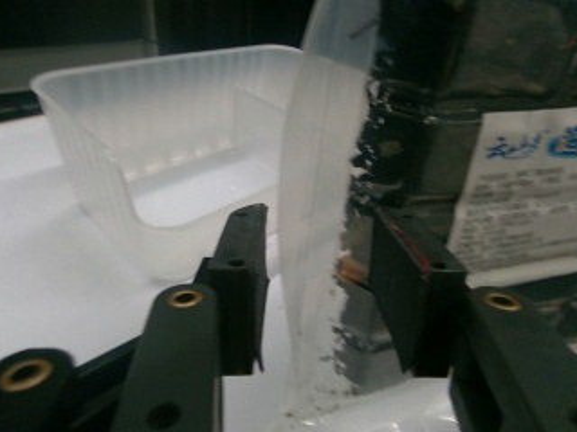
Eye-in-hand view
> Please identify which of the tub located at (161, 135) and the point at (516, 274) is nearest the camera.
The point at (516, 274)
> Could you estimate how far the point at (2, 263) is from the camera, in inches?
9.3 inches
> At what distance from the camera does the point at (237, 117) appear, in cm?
37.2 centimetres
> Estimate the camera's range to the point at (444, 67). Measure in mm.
101 millimetres
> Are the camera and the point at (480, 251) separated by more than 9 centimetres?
Yes
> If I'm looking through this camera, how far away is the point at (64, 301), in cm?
22.2 centimetres
